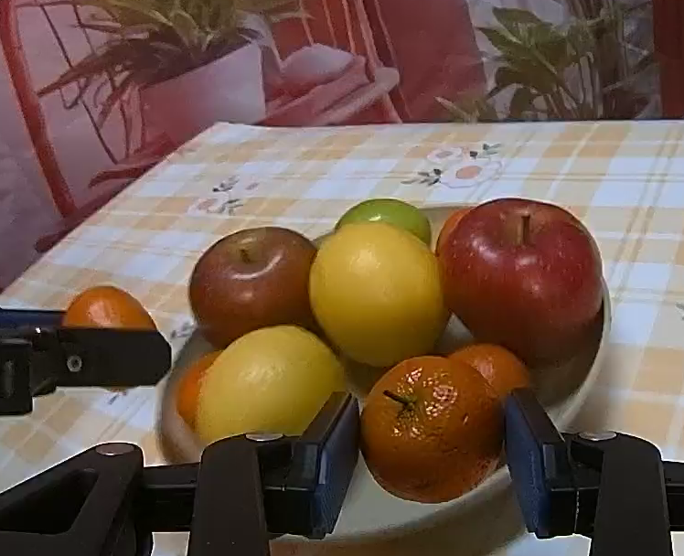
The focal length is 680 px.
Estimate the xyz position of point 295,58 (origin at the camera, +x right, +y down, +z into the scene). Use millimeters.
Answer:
(-55, -243, 736)

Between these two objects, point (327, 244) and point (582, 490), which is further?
point (327, 244)

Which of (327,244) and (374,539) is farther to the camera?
(327,244)

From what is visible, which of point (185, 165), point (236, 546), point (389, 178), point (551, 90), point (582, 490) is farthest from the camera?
point (551, 90)

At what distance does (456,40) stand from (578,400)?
66.9 centimetres

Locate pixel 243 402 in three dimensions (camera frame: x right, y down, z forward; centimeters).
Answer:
(-3.5, 4.4, 23.7)

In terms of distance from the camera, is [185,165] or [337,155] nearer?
[337,155]

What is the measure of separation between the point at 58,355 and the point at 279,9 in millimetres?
606

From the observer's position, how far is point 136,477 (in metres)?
0.089

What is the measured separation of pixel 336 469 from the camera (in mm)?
114

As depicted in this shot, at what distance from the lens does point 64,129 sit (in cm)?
68.5

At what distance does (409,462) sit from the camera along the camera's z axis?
0.432ft

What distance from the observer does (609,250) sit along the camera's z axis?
12.27 inches

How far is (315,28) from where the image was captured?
0.730 meters

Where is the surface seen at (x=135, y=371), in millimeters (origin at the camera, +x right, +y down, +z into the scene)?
(-66, 30, 208)

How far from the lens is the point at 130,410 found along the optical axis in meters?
0.344

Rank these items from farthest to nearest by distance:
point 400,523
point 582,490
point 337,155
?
point 337,155 > point 400,523 > point 582,490

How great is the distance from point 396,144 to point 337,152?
0.169ft

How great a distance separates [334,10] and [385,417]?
26.59 inches

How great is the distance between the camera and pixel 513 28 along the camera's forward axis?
803 millimetres

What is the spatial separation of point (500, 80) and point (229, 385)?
0.700m

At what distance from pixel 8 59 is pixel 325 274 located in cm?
54.2

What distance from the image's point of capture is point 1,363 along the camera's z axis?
6.04 inches
